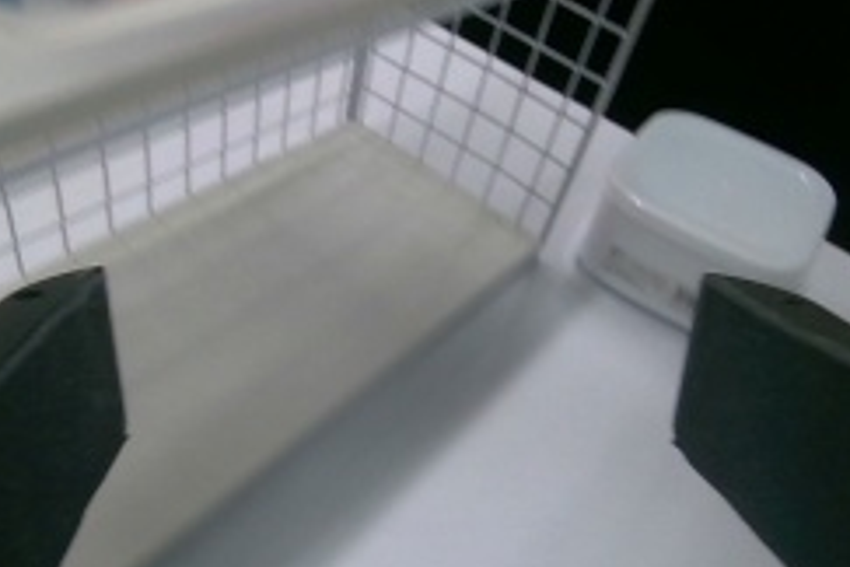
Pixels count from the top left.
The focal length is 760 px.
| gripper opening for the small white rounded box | 0.109 meters |
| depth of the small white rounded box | 0.408 meters |
